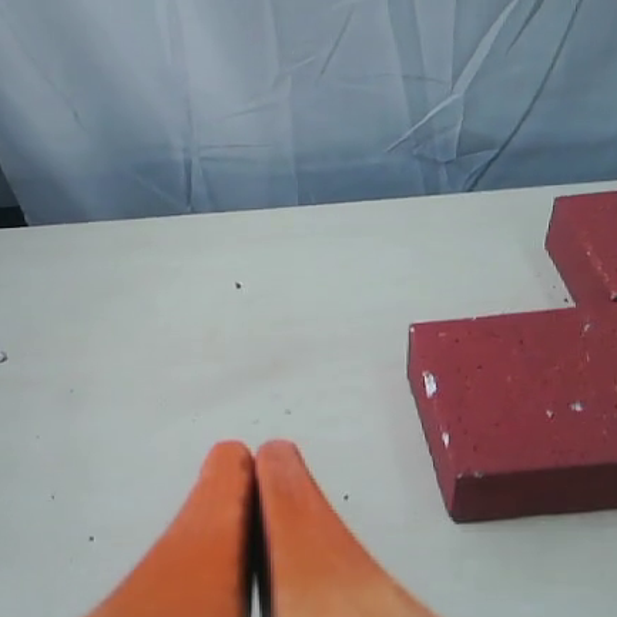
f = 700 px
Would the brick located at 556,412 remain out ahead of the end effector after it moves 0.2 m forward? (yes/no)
yes
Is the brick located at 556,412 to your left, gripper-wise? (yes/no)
no
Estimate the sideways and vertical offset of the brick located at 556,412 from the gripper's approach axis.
right: 0.173 m, then down: 0.122 m
